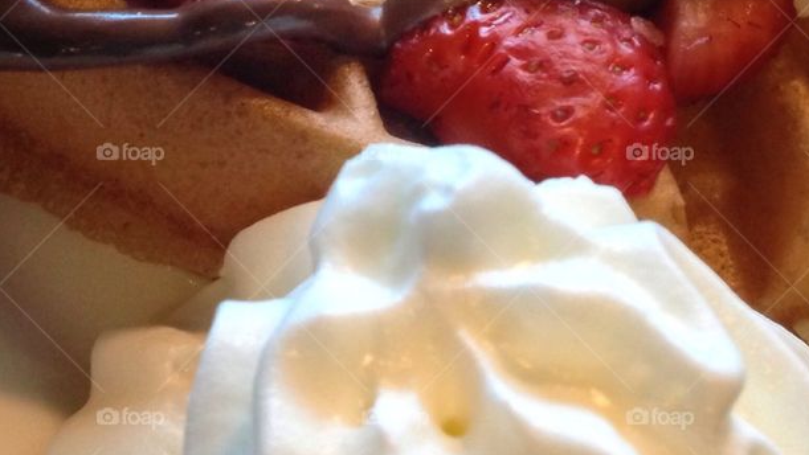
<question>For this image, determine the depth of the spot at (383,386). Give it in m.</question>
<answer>roughly 0.182 meters</answer>
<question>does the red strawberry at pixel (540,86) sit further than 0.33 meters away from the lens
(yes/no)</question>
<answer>no</answer>
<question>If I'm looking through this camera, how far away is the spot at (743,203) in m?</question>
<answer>roughly 0.236 meters</answer>
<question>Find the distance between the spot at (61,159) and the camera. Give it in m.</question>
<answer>roughly 0.216 meters</answer>
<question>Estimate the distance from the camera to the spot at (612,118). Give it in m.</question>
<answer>roughly 0.212 meters</answer>
